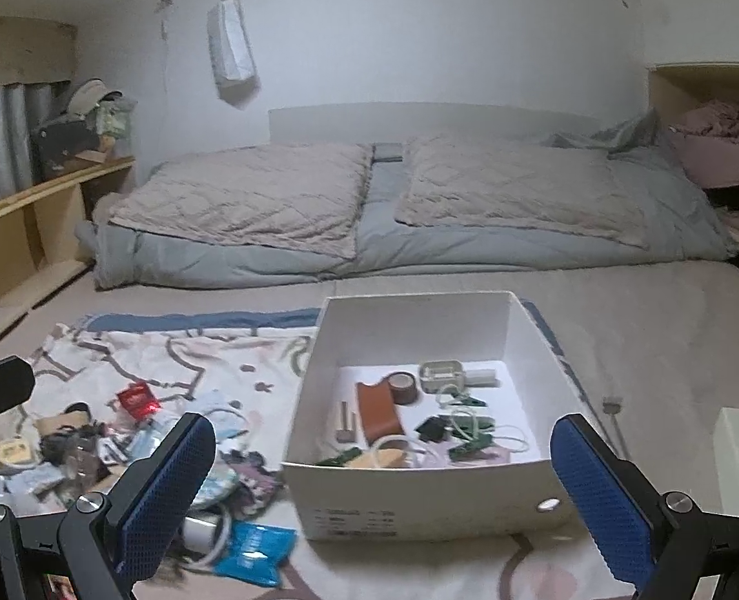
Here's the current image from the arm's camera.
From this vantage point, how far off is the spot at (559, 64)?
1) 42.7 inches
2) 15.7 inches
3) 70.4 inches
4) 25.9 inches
1) 42.7 inches

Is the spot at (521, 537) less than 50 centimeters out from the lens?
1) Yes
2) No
1) Yes

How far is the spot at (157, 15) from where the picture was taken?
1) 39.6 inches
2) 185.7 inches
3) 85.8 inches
1) 39.6 inches

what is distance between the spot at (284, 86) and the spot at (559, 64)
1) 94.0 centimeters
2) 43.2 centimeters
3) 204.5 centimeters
1) 94.0 centimeters

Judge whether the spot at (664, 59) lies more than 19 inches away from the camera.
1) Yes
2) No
1) Yes

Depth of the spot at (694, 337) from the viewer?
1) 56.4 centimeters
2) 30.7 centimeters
1) 56.4 centimeters

